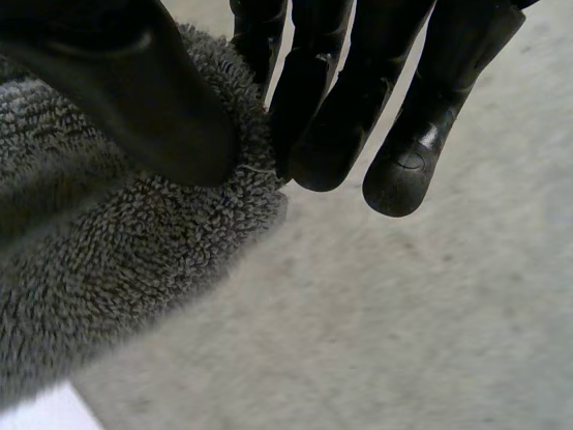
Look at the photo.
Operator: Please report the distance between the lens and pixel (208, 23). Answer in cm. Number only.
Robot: 75
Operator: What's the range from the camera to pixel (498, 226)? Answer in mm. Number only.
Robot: 669
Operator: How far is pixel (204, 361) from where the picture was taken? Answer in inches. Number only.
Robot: 26
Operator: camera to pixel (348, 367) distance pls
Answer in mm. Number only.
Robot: 643
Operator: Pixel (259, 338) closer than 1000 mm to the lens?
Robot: Yes.
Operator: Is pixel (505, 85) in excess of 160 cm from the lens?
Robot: No.
